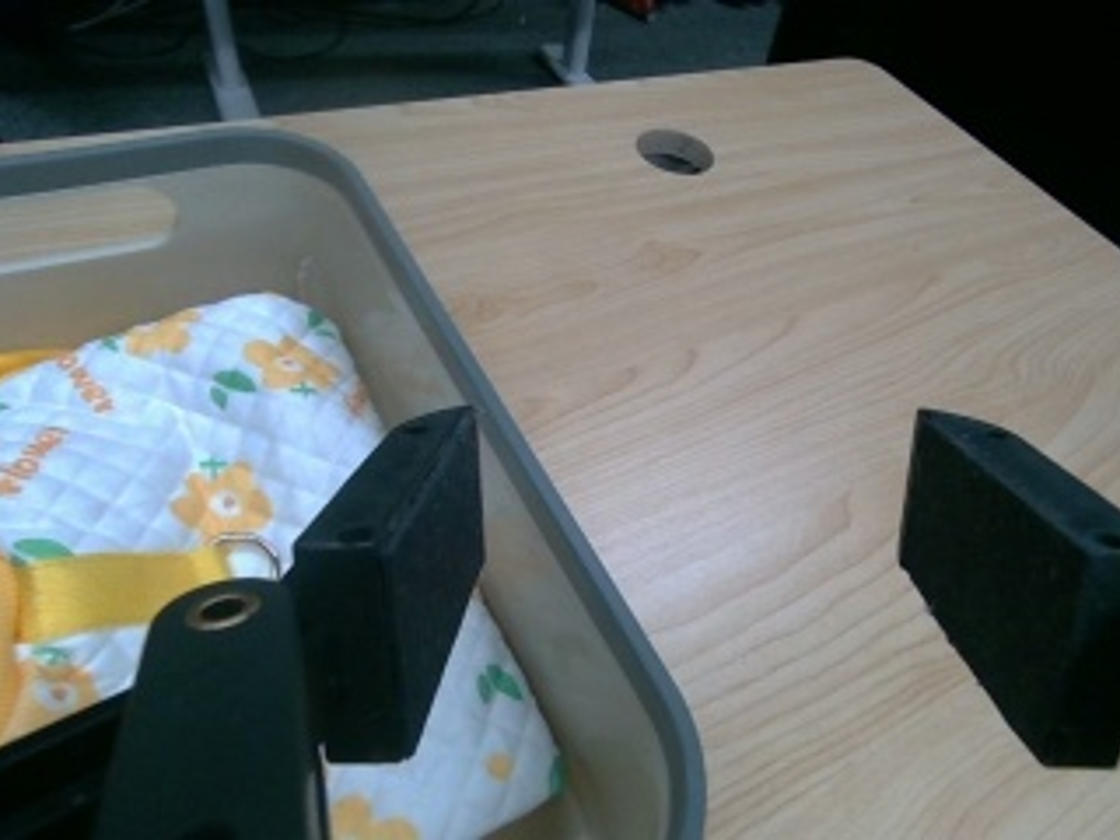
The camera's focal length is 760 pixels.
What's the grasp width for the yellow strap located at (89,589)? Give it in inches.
About 0.7 inches.
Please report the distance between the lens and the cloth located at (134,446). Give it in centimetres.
About 22.4 centimetres.
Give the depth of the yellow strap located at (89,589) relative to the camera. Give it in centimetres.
About 19.1 centimetres.
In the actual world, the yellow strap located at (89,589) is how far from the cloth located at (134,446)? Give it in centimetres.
About 5.0 centimetres.
